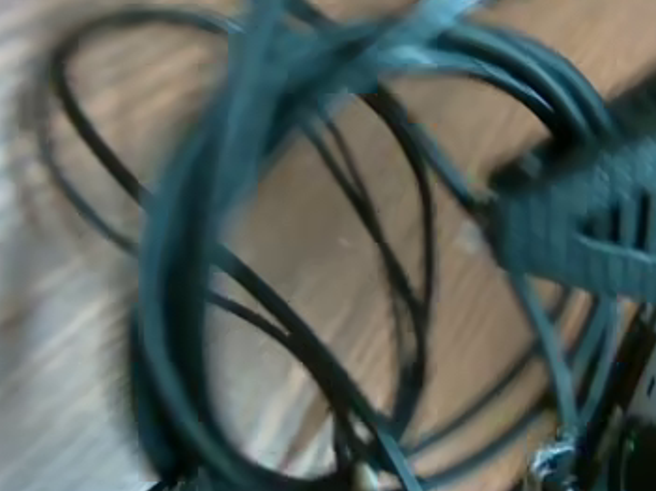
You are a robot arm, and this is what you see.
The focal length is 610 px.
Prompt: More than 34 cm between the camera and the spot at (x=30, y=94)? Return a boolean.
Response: false

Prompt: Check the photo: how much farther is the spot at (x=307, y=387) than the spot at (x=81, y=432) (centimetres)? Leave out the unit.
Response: 5.6

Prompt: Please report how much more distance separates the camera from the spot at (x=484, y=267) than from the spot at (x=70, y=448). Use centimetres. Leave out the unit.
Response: 13.6

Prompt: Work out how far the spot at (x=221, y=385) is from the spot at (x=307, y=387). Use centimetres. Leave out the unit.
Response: 4.1

